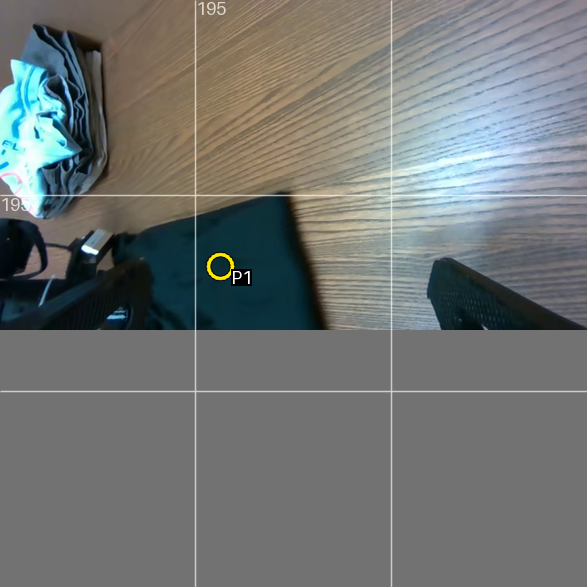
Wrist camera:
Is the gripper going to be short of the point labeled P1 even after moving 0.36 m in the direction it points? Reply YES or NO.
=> NO.
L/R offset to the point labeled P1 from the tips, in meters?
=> 0.085 m to the left.
